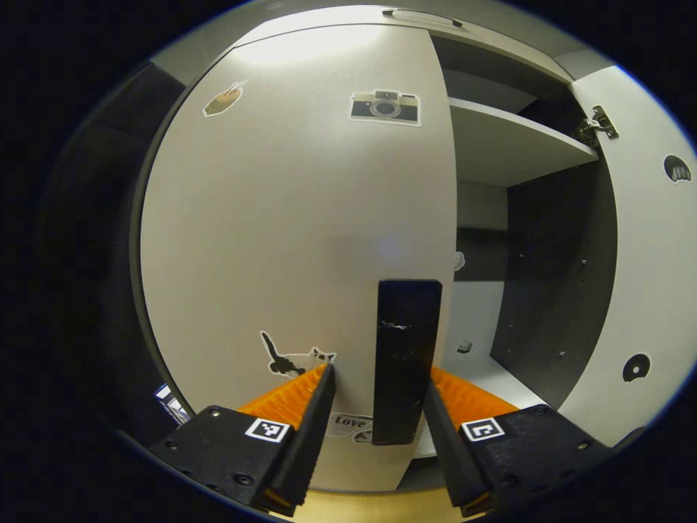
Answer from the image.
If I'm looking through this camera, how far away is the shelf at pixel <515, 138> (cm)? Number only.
19
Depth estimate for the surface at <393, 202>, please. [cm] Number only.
13
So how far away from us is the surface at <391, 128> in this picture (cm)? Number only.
13
